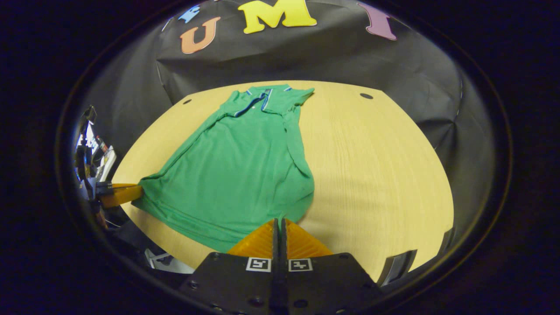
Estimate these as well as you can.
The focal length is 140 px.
Along the viewing direction, how far away is the table near (376,166)? Report lengths in millimetres.
217 millimeters

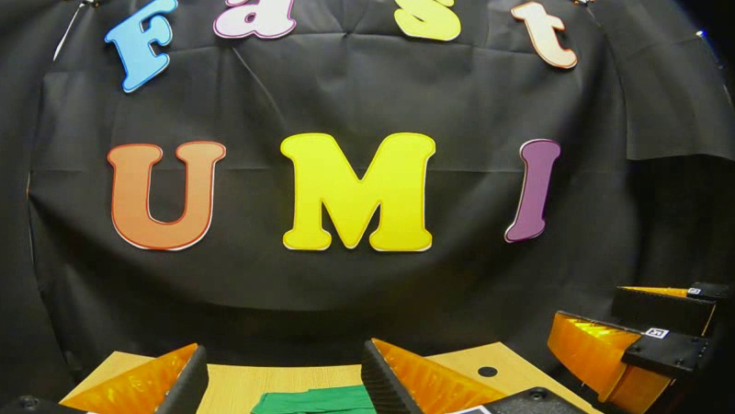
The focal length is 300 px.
Along the viewing direction, how far away is the spot at pixel (460,150)? Report lengths in millimetres.
615 millimeters

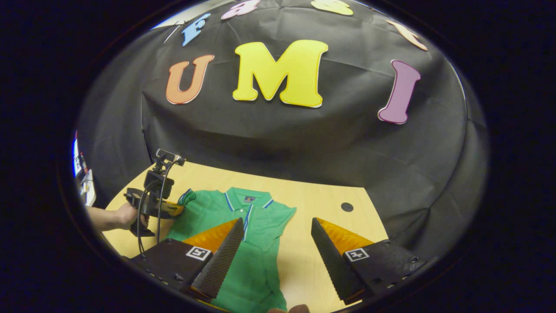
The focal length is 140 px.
Along the viewing direction, how far away is the spot at pixel (339,87)? Report lengths in millimetres.
376 millimeters

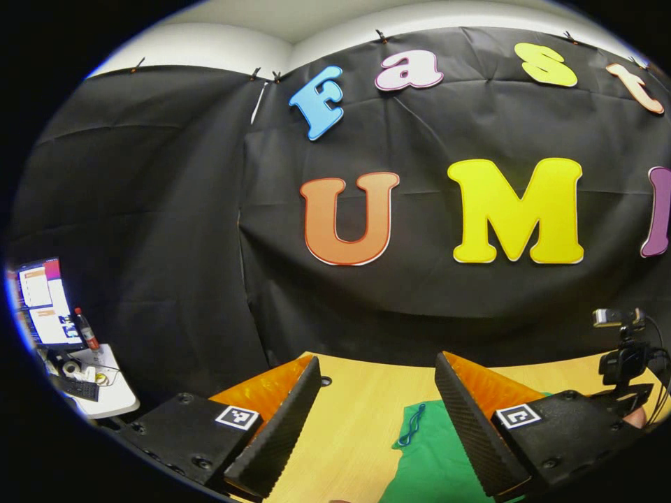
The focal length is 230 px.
Along the viewing direction, how far away is the spot at pixel (504,209)? Report lengths in millimetres.
350 millimeters

